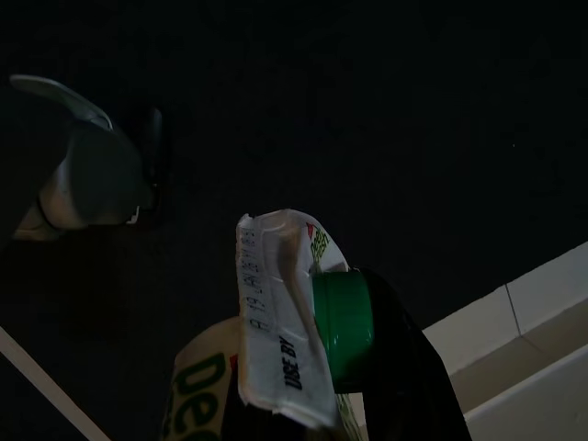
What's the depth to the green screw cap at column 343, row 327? 2.7 in
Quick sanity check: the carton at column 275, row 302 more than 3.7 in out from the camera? no
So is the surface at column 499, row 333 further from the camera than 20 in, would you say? yes
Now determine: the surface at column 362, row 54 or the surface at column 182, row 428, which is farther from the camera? the surface at column 362, row 54
